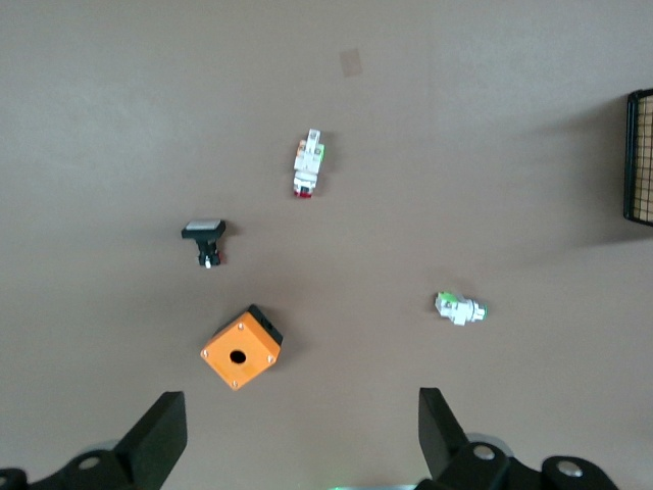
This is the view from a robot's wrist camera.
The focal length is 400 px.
(1) Should the end effector go left or right so it's aligned with the orange box located at (243, 347)? Tell me briefly.
Solution: left
(2) From where this photo was taken, how far away is the orange box located at (243, 347)? Tell me briefly.
Solution: Close to 0.514 meters.
